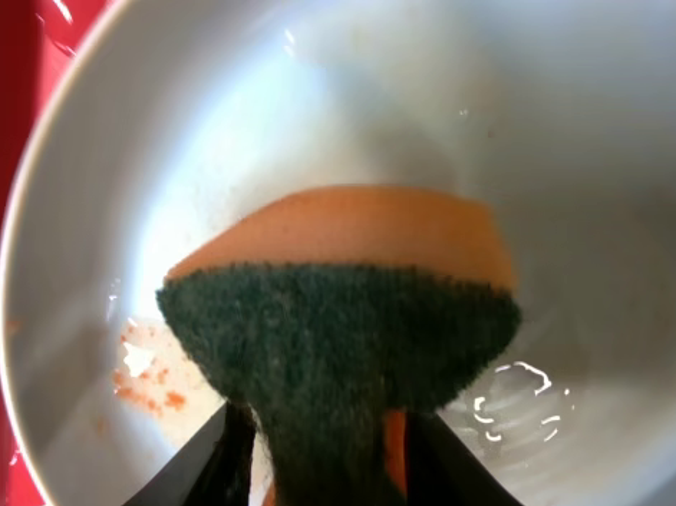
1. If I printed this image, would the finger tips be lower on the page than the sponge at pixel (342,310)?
yes
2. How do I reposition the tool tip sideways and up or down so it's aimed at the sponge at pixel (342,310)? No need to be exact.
right: 3 millimeters, up: 30 millimeters
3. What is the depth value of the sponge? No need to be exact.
78 millimeters
